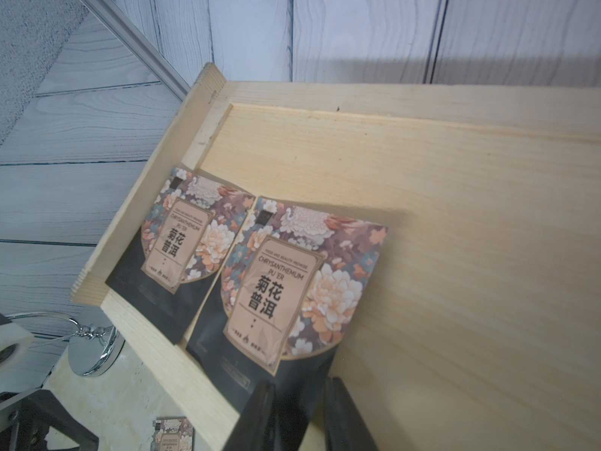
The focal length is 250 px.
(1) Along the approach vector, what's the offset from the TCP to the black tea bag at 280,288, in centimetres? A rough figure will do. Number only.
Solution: 3
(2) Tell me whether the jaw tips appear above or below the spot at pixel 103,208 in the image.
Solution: Below
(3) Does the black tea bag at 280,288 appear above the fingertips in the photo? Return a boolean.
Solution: True
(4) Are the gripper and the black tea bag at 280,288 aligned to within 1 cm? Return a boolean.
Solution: False
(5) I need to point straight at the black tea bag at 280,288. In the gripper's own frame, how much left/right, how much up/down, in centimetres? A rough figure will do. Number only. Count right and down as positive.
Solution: [-1, -2]
